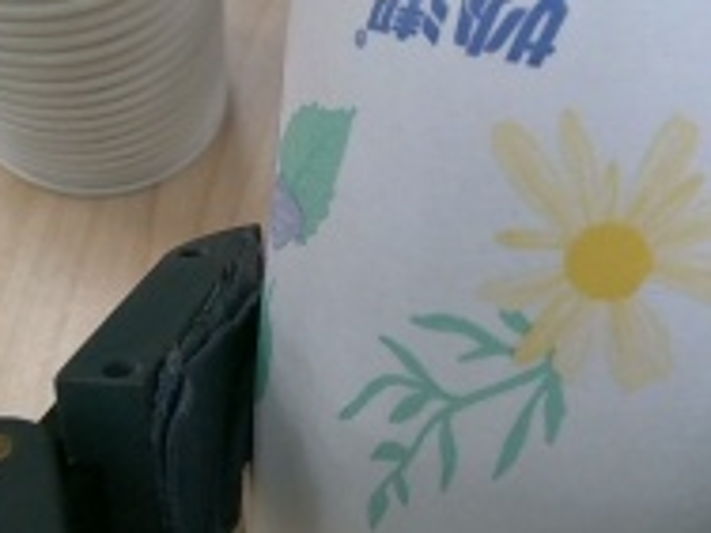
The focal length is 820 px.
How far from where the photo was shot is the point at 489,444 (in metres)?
0.071

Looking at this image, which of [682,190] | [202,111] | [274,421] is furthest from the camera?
[202,111]

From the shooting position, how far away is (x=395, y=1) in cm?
6.6

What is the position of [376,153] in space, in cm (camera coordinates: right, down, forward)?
(0.2, -1.0, 7.0)

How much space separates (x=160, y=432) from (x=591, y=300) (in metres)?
0.039

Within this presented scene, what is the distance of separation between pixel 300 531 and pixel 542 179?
0.044m

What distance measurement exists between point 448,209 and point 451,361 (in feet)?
0.043

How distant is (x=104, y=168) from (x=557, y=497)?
0.587 ft

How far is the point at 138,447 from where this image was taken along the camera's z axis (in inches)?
2.86

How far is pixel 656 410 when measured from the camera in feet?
0.222

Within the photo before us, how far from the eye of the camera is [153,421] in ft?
0.239

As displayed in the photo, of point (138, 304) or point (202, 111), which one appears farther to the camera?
point (202, 111)

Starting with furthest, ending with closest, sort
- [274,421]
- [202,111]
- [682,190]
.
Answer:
[202,111]
[274,421]
[682,190]

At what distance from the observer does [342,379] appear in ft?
0.249

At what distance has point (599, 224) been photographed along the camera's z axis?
0.212ft

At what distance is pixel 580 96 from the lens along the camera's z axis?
6.2cm

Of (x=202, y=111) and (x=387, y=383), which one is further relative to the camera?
(x=202, y=111)

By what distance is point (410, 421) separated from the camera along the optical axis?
0.073 metres

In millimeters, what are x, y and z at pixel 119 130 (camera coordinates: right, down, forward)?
(-57, -33, 208)

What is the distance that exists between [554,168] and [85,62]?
0.460ft

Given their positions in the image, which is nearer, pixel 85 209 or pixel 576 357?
pixel 576 357

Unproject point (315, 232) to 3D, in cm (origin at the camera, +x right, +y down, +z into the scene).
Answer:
(-0.3, -0.3, 7.6)

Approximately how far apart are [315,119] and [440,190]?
14 millimetres
